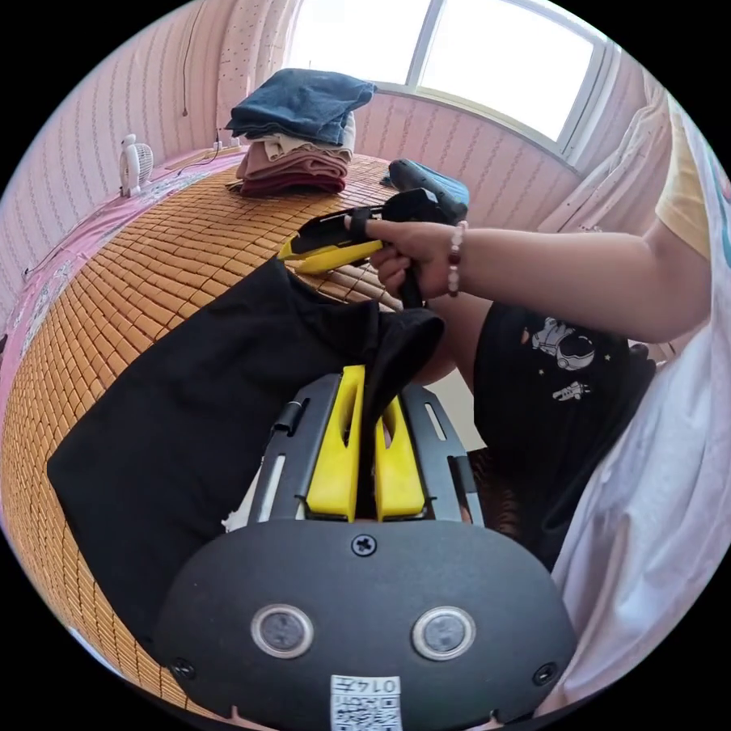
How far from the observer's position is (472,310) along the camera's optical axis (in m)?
0.270

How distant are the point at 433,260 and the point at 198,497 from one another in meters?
0.307

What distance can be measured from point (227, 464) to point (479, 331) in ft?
0.998

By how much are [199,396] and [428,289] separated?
253 millimetres

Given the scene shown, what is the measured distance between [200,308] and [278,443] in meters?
0.250

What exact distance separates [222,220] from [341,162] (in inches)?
10.87

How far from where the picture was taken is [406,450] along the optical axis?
7.7cm

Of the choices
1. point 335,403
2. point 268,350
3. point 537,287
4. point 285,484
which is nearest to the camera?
point 285,484

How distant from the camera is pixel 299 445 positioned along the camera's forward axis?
0.076m

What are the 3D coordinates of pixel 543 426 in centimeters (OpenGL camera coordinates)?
(17.1, -5.9, -17.5)

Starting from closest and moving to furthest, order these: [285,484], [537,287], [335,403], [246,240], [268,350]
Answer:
[285,484] → [335,403] → [537,287] → [268,350] → [246,240]

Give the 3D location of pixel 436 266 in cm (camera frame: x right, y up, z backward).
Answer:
(6.9, 9.7, -20.5)

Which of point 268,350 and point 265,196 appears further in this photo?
point 265,196

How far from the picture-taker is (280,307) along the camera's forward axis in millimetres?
244

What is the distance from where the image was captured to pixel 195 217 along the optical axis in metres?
0.368

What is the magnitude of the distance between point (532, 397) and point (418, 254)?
7.19 inches

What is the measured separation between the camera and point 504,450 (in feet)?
0.741

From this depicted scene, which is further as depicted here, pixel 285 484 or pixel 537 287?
pixel 537 287

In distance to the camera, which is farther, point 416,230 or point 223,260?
point 223,260

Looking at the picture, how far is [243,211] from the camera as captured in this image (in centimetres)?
38.3

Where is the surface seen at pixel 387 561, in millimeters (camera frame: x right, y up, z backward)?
(5, -45, -41)

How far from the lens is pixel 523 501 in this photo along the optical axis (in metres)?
0.181

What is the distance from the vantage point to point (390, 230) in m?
0.209
